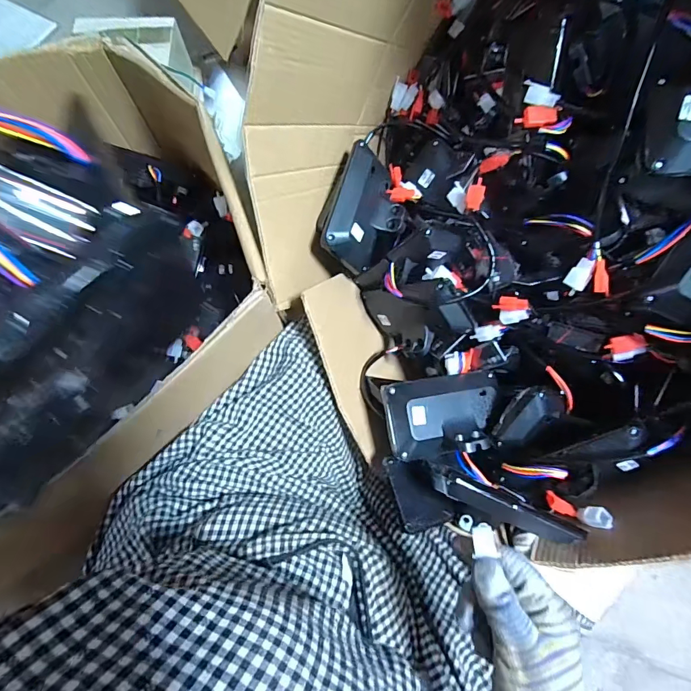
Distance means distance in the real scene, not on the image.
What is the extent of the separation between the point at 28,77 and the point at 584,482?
2.809 feet

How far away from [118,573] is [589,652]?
0.923 meters

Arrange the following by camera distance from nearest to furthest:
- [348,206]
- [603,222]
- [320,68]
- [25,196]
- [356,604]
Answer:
[25,196] < [356,604] < [603,222] < [320,68] < [348,206]

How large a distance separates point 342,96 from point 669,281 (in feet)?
1.380

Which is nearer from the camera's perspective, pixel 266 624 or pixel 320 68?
pixel 266 624

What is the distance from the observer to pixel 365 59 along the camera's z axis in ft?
1.659

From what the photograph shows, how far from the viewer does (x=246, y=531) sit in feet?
1.308

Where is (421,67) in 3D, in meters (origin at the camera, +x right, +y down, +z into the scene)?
(0.107, -0.389, 0.578)

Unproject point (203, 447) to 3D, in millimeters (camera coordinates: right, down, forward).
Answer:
(-160, 115, 464)

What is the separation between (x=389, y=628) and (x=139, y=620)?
243 millimetres

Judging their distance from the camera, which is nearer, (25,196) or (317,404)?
(25,196)

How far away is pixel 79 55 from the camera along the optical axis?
0.546 metres

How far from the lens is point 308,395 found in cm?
50.9

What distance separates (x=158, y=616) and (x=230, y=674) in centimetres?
4.7

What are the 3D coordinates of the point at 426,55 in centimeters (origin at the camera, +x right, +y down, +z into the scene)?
(11.2, -40.0, 56.9)

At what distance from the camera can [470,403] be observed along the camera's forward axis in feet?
1.668

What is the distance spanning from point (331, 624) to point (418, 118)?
0.612 metres

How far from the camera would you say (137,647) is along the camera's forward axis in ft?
0.645

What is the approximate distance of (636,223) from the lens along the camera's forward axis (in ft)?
1.337

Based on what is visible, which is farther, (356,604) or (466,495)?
(466,495)

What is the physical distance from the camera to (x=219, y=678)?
198 millimetres

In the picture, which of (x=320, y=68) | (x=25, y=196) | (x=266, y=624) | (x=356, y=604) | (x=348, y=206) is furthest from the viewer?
(x=348, y=206)

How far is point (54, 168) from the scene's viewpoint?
0.278 m
